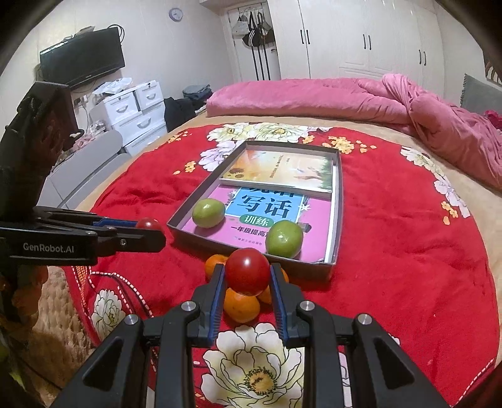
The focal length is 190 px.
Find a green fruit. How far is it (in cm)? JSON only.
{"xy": [285, 237], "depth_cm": 21.0}
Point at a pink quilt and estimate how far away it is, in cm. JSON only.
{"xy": [360, 98], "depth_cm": 56.6}
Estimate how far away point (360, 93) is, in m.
0.584
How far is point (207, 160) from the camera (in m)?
0.442
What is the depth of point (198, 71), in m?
2.040
